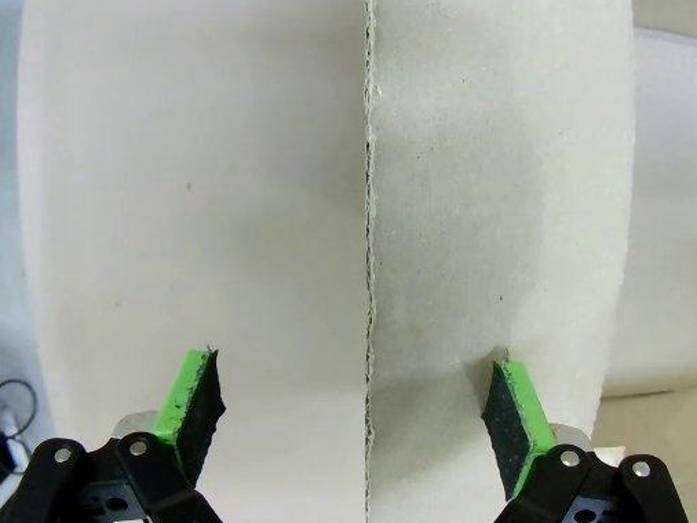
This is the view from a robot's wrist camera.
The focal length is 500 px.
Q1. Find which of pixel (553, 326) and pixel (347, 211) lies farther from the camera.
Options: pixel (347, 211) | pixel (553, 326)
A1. pixel (347, 211)

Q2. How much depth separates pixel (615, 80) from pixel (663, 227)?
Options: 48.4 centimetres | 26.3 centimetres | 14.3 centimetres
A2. 14.3 centimetres

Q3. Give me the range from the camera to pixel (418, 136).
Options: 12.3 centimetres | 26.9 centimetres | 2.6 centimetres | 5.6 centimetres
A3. 12.3 centimetres

